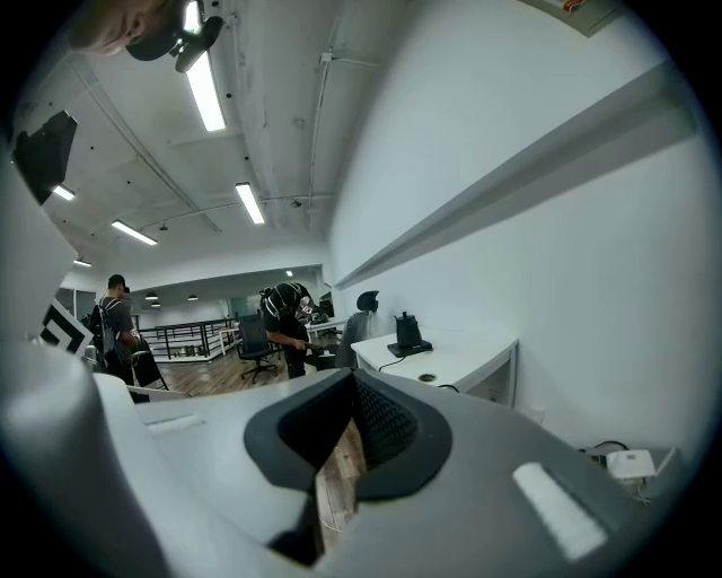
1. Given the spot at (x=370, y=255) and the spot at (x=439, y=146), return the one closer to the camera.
The spot at (x=439, y=146)
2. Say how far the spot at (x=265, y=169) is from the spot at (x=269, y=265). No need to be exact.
Approx. 2.3 meters
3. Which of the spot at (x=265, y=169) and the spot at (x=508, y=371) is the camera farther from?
The spot at (x=265, y=169)
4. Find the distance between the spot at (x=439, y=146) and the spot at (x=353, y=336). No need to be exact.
Approx. 1.5 meters
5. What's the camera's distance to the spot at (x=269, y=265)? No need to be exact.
Approx. 3.9 meters
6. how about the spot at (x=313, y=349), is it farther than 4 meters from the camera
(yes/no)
No
